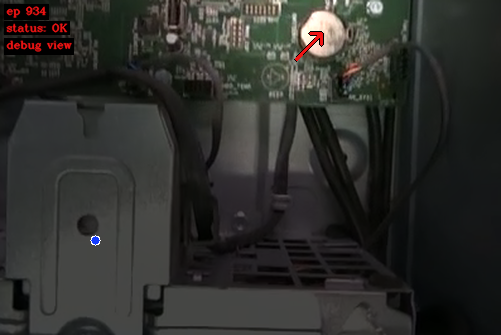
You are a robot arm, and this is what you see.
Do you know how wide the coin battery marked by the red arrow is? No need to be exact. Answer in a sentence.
A grasp on the coin battery marked by the red arrow requires a jaw opening of about 21 mm.

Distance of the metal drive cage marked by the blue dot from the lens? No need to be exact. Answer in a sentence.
The depth of the metal drive cage marked by the blue dot is 144 mm.

